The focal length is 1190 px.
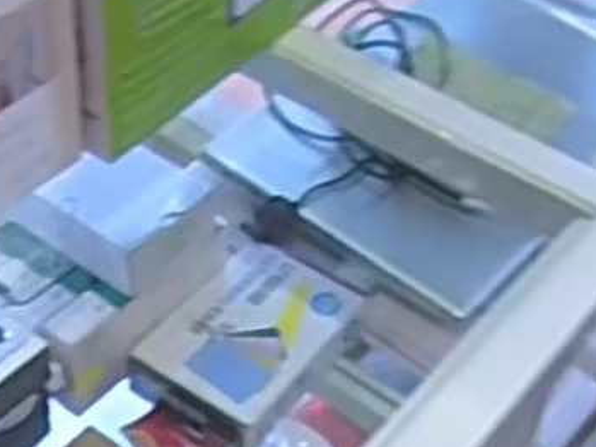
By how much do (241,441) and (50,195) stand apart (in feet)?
0.661

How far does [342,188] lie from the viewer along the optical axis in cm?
90.2

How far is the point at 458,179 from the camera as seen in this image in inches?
25.93

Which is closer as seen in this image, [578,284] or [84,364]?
[578,284]

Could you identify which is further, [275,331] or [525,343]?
[275,331]

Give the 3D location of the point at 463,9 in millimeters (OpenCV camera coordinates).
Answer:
(157, -203, 1123)

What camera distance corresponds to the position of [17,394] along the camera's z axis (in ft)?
2.297

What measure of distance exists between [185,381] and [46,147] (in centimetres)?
25.9

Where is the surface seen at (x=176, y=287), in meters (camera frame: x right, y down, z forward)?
(-0.081, 0.043, 0.796)

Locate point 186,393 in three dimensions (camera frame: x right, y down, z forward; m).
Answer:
(-0.073, 0.112, 0.786)

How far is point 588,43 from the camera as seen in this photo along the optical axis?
1055 mm

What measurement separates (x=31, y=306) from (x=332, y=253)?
9.28 inches

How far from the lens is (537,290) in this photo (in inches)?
22.02

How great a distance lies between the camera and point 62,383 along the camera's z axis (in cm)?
73.3

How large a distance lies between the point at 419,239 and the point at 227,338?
178mm

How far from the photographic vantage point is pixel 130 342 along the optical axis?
2.586ft

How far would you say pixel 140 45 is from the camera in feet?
1.869

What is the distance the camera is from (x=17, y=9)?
0.512 m

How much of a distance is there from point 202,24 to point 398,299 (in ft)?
1.103

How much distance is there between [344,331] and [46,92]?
1.107 feet

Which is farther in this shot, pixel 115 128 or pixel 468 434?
pixel 115 128

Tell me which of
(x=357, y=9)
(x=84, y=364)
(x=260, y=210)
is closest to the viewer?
(x=84, y=364)

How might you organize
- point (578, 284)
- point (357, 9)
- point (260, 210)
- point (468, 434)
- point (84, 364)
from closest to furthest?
point (468, 434) < point (578, 284) < point (84, 364) < point (260, 210) < point (357, 9)
